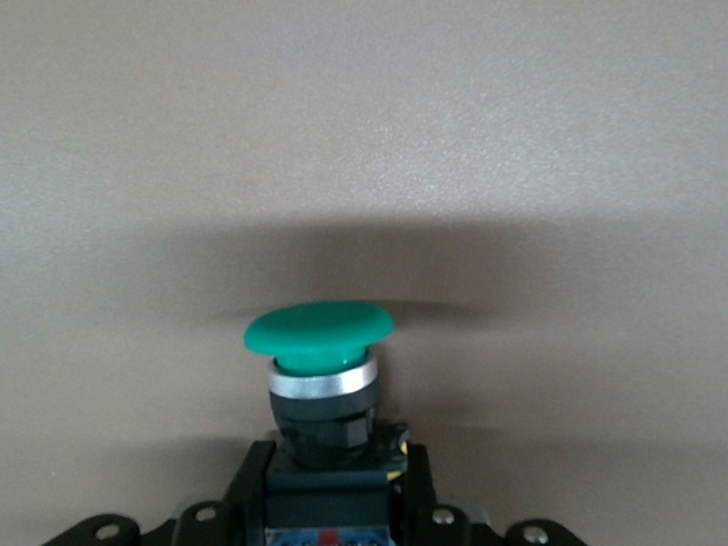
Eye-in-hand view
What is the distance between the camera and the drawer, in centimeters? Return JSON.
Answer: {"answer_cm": null}
